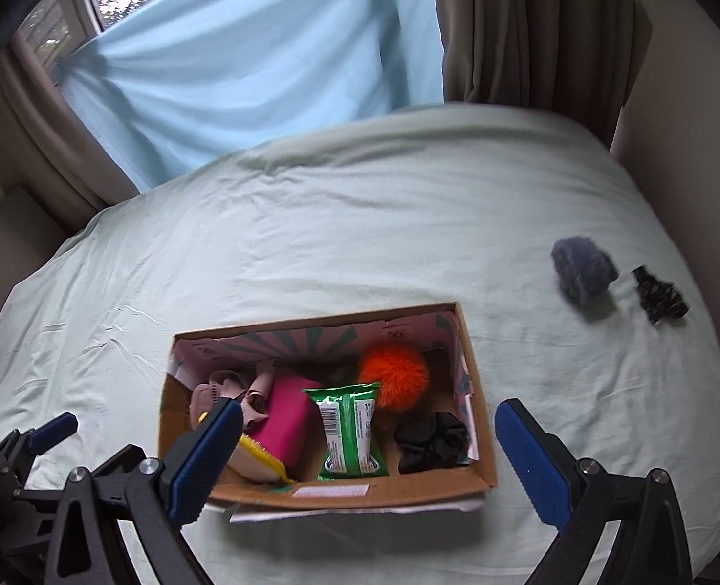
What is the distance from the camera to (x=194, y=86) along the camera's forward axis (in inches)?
26.52

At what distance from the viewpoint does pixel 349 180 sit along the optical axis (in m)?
0.535

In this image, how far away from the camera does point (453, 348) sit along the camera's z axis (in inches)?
11.23

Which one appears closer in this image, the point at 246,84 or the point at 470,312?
the point at 470,312

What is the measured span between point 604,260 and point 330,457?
1.289ft

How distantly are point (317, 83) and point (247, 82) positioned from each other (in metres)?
0.216

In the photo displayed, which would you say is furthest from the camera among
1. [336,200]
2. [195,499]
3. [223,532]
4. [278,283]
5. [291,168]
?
[291,168]

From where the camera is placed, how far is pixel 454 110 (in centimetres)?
55.3

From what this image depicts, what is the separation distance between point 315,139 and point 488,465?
0.637 metres

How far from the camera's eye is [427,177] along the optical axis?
504mm

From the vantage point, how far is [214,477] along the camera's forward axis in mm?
76

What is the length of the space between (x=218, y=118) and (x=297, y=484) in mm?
1018

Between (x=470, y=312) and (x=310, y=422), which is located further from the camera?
(x=470, y=312)

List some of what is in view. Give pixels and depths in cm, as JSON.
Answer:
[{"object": "grey fluffy ball", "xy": [583, 269], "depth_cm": 29.1}, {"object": "sheet", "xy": [317, 252], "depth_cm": 45.3}]

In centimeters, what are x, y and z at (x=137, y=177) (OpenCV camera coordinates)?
(-89.2, -48.5, 90.4)

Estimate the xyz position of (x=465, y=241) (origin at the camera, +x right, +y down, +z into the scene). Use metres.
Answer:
(0.152, -0.076, 0.413)

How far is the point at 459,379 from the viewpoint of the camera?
0.269 metres

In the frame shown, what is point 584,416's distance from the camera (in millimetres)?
251
